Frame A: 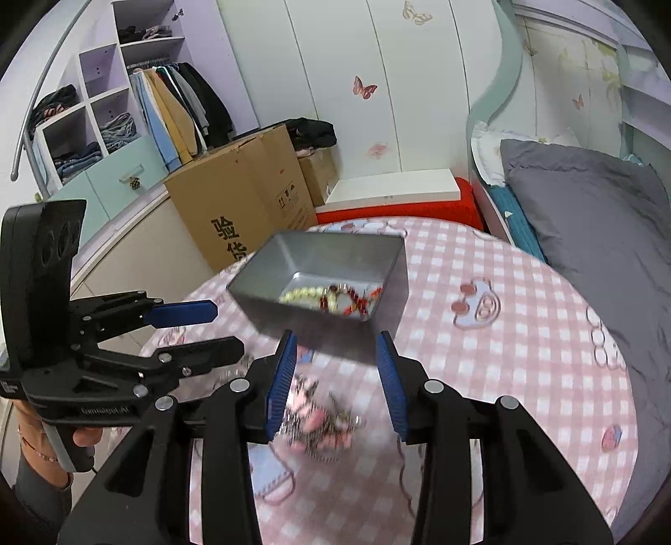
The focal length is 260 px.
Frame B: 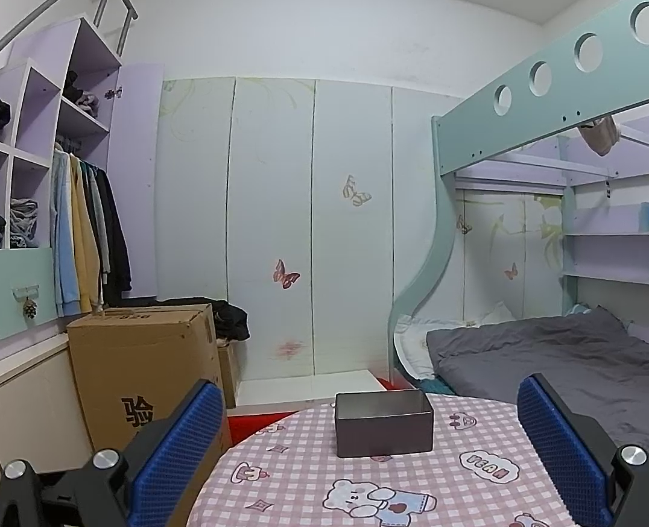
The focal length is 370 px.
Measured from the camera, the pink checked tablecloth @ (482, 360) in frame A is 177 millimetres away.
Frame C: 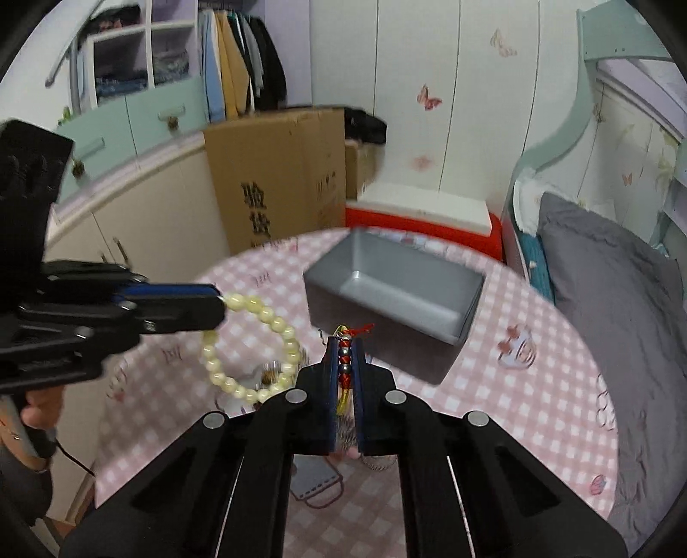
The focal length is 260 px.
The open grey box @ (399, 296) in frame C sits 293 millimetres from the camera.
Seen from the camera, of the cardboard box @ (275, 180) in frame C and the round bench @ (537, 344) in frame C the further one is the cardboard box.
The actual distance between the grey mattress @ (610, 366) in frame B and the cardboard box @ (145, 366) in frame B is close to 1591 millimetres.
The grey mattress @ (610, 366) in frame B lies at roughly 1062 millimetres from the camera.
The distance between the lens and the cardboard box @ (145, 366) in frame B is 955 millimetres.
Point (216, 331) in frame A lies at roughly 280 millimetres from the camera.
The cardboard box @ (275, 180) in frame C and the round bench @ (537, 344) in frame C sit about 826 millimetres from each other.
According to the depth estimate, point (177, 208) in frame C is 822 millimetres from the camera.
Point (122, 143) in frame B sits 1500 millimetres from the camera.
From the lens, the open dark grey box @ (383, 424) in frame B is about 485 millimetres away.
